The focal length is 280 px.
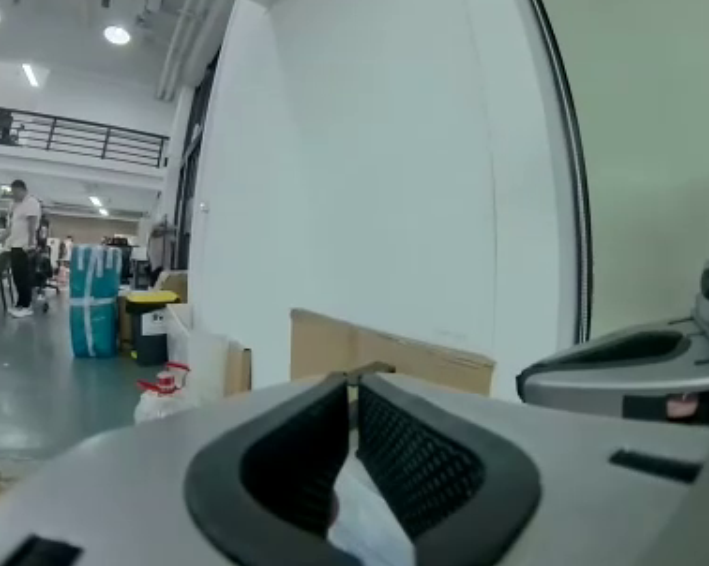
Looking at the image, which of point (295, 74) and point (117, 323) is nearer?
point (295, 74)

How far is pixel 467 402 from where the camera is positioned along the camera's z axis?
8.0 cm

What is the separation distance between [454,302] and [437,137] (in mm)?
322

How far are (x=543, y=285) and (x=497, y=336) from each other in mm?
105

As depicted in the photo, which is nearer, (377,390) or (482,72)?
(377,390)

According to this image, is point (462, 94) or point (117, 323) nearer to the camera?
point (462, 94)

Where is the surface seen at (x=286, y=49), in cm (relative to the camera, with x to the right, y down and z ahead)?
(-33.7, -111.0, 105.6)

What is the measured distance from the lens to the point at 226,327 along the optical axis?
147.0cm

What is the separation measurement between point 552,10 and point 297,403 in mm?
904

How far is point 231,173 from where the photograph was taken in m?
1.503

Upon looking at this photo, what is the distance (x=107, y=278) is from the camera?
2003 mm

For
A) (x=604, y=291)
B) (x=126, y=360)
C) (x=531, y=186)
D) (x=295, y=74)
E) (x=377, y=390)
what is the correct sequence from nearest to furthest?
(x=377, y=390)
(x=531, y=186)
(x=604, y=291)
(x=295, y=74)
(x=126, y=360)

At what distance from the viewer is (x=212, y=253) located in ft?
5.642

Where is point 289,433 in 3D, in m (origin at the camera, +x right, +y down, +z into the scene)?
(-0.018, 0.043, 0.077)

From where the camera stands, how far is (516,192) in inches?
15.08

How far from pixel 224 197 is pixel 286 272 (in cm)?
99.4

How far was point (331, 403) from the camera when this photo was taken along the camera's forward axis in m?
0.099

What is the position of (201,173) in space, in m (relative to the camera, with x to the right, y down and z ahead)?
(-1.333, -0.918, 2.141)

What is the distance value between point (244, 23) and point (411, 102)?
2.442 metres

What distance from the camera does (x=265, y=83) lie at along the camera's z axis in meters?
1.219

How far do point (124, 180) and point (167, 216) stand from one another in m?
1.682

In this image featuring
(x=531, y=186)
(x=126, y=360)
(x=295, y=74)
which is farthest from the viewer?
(x=126, y=360)

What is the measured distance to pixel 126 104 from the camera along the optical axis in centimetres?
486.6
